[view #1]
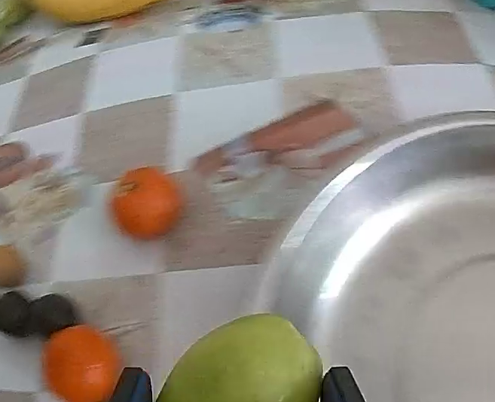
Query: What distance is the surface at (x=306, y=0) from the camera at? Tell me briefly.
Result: Close to 12.7 in.
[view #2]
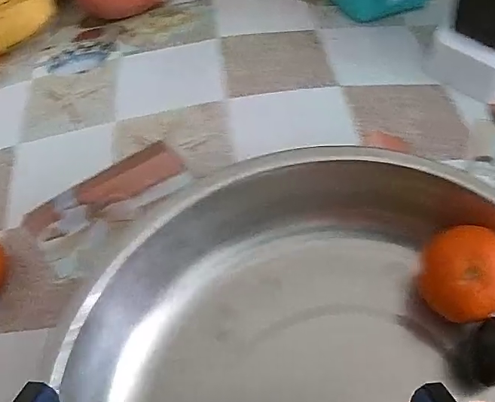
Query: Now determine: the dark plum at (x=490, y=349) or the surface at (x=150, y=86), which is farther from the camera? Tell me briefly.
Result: Looks like the surface at (x=150, y=86).
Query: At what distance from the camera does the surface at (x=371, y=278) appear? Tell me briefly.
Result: Around 7.8 in.
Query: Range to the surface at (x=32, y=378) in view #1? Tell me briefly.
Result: That's 8.1 in.
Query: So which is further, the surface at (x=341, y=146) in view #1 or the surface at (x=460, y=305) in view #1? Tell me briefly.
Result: The farther one is the surface at (x=341, y=146) in view #1.
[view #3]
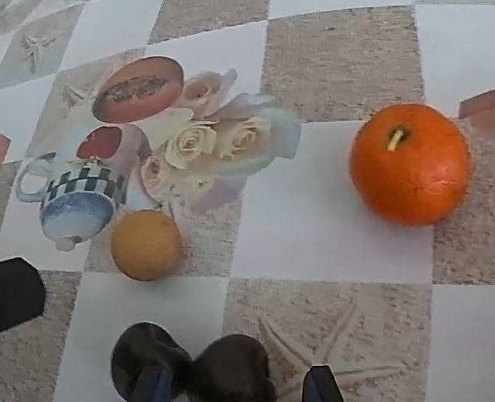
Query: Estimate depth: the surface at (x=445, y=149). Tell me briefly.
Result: It's roughly 4.7 in from the lens.
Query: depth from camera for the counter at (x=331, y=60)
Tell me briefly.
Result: 7.2 in, roughly.
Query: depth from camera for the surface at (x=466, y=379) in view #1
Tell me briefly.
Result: Approximately 6.7 in.
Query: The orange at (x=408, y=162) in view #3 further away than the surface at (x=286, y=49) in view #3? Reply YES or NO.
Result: NO.
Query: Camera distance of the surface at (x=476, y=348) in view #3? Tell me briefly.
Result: The camera is 4.6 in from the surface at (x=476, y=348) in view #3.
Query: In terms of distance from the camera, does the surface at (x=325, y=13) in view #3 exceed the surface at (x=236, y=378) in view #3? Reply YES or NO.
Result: YES.
